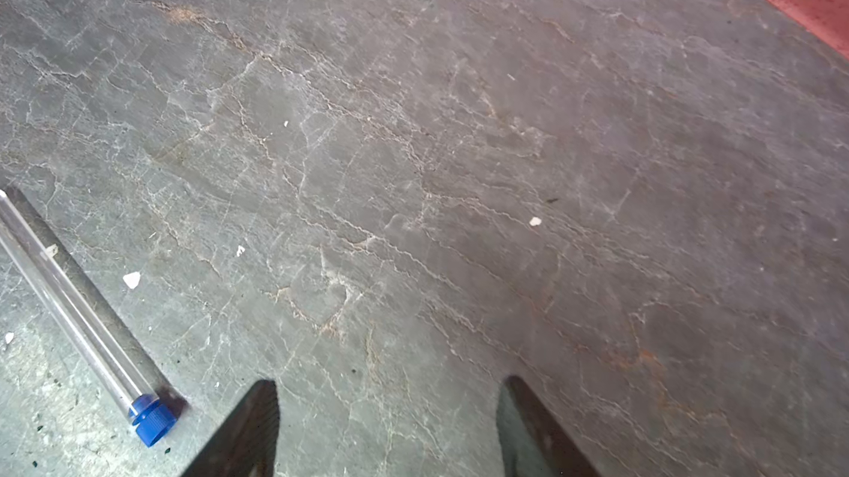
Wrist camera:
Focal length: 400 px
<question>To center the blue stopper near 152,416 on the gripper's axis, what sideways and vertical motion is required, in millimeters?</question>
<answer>It's 114 mm to the left and 95 mm down.</answer>
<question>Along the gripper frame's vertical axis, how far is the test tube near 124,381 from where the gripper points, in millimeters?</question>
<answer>The gripper's vertical error to the test tube near 124,381, expressed in its own frame, is 95 mm down.</answer>
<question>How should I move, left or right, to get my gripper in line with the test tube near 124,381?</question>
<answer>That's left.</answer>
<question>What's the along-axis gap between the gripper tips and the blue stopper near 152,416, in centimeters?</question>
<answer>It's 6.5 cm.</answer>
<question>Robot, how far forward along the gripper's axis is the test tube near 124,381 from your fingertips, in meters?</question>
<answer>Looks like 0.082 m.</answer>
